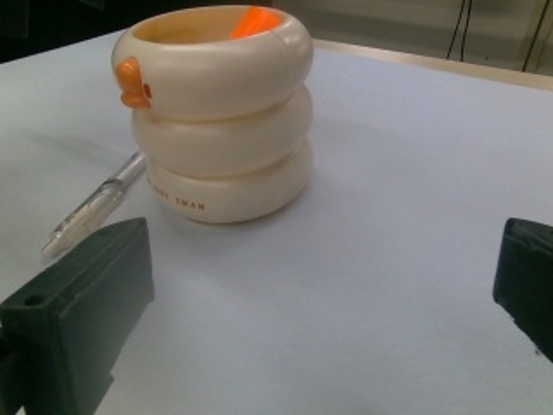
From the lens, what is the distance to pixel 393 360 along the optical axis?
148mm

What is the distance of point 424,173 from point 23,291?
0.762 ft

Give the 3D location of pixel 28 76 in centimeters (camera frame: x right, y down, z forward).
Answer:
(-29.1, -15.4, 44.8)

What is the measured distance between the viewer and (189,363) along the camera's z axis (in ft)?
0.503

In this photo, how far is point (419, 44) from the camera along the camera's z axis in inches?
52.10

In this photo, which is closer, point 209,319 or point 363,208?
point 209,319

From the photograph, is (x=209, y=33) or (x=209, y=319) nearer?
(x=209, y=319)

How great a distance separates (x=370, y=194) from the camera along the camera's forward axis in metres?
0.232

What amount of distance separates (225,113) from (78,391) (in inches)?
5.19

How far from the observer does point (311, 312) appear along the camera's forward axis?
0.552 ft

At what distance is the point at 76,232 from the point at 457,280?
0.202 metres

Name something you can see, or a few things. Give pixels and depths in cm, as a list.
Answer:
- pen (94, 206): 22.6 cm

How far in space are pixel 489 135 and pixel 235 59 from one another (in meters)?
0.212

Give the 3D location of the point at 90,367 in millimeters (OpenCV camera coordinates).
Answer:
(-33, 28, 67)

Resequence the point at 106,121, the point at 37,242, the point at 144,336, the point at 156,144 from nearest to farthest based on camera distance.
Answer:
the point at 144,336
the point at 156,144
the point at 37,242
the point at 106,121

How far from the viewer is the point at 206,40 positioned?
8.94 inches

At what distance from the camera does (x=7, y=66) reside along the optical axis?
19.16 inches

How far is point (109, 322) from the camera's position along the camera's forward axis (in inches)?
2.87
